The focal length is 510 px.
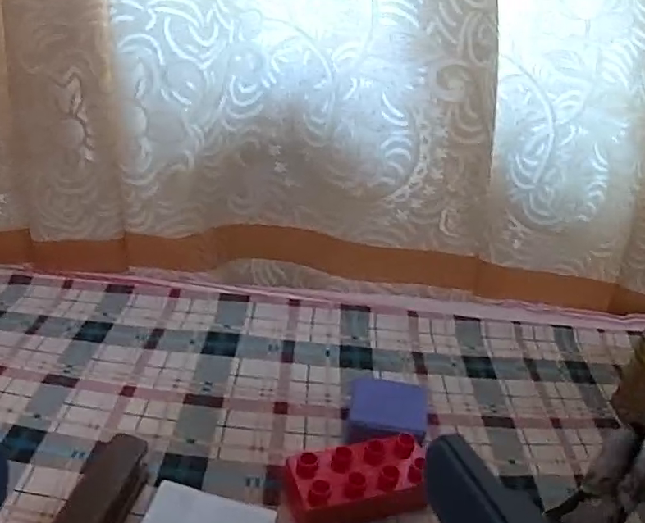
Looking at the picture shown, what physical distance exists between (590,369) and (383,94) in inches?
9.56

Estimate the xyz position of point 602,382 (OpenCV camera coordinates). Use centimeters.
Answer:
(20.6, 8.0, 31.4)

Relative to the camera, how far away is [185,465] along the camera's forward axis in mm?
212

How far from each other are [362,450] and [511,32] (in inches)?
11.30

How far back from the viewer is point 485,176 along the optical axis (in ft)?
1.164

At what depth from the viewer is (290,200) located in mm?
384

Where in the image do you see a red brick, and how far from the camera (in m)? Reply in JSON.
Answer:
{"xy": [352, 478], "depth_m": 0.194}

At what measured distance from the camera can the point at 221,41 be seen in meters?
0.316

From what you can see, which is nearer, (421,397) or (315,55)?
(421,397)

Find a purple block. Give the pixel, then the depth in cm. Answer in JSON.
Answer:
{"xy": [386, 406], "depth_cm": 24.3}

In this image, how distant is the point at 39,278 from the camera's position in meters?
0.341

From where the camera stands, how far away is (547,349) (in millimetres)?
344

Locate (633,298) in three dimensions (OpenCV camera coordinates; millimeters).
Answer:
(298, 28, 407)

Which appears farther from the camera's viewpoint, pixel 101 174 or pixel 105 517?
pixel 101 174

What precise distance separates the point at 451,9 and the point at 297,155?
15.7 cm

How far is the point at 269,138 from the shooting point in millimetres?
367

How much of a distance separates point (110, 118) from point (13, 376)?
0.603 feet

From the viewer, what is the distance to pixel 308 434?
9.58 inches

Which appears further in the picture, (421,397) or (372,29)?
(372,29)
